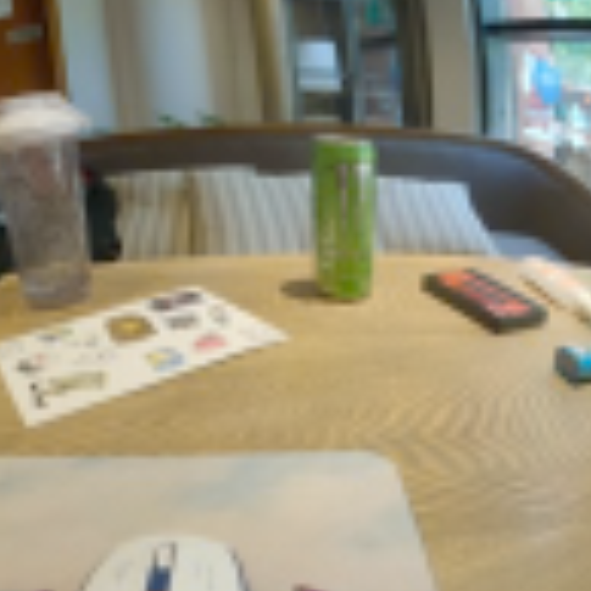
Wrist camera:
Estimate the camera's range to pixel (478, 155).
156.6cm

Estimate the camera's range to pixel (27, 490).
25.2cm

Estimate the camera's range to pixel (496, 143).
159.9cm

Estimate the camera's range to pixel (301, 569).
21.6cm

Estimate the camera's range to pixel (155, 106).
265.6cm

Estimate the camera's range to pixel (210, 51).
270.7cm

